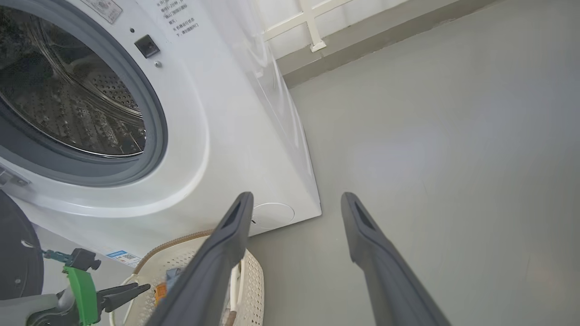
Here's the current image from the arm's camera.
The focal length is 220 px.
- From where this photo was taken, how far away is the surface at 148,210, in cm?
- About 44.0 centimetres.
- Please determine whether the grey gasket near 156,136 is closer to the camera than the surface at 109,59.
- No.
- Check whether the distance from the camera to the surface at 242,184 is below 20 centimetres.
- No.
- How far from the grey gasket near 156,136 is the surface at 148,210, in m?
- About 0.182 metres.
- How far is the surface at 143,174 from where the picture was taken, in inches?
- About 15.5 inches.
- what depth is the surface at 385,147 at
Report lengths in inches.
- About 22.2 inches.
